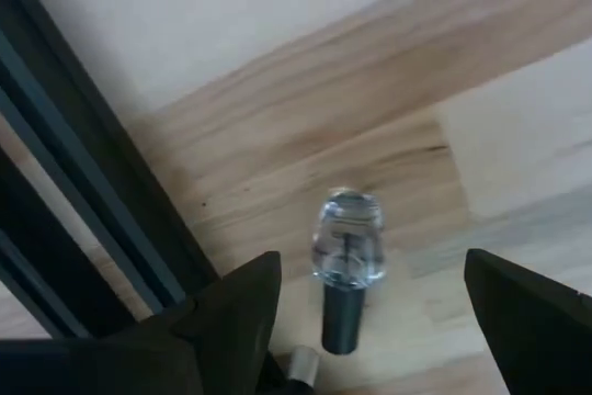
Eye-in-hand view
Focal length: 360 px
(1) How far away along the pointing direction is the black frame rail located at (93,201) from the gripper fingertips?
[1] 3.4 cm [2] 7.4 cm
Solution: [1]
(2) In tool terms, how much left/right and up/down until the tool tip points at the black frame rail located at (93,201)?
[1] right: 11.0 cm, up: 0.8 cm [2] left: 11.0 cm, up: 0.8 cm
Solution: [2]
